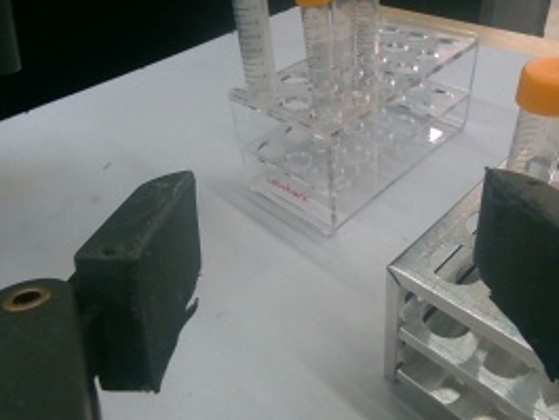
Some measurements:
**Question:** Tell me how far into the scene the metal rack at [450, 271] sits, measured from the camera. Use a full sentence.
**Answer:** The metal rack at [450, 271] is at a depth of 15.2 centimetres.

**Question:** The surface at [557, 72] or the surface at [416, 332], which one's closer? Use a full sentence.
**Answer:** Of the surface at [416, 332] and the surface at [557, 72], the lower depth value goes to the surface at [557, 72].

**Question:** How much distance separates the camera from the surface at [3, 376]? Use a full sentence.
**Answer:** In camera coordinates, the surface at [3, 376] has a depth of 5.5 centimetres.

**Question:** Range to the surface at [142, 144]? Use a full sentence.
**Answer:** The surface at [142, 144] lies at roughly 38.3 centimetres from the camera.

